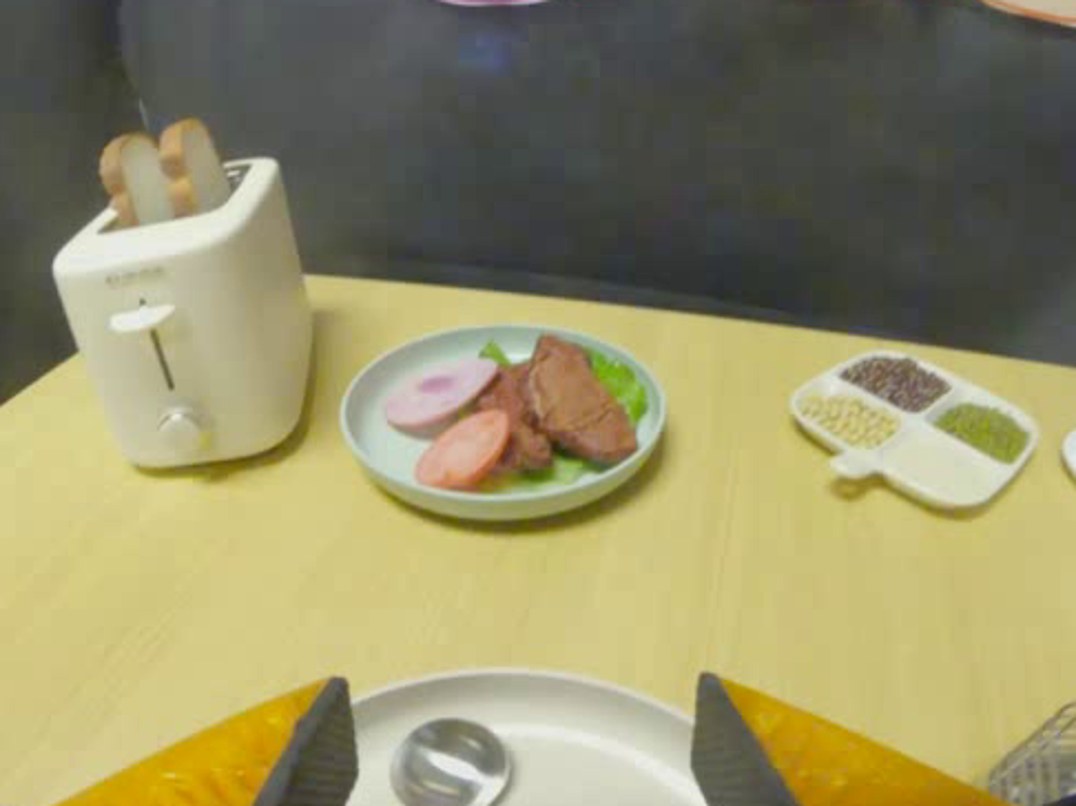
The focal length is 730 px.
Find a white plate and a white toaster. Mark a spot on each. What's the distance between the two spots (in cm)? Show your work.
White plate: at (494, 508), depth ≈ 38.4 cm
White toaster: at (189, 308), depth ≈ 38.5 cm
Gap across the image ≈ 22.1 cm
Depth gap = 38.5 - 38.4 = 0.1 cm
Distance = √(gap across the image² + depth gap²) = √(22.1² + 0.1²) = 22.1 cm
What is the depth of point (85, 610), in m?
0.331
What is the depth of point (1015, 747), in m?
0.245
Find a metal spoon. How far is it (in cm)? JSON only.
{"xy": [454, 758], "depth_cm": 25.3}
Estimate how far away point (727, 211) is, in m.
0.669
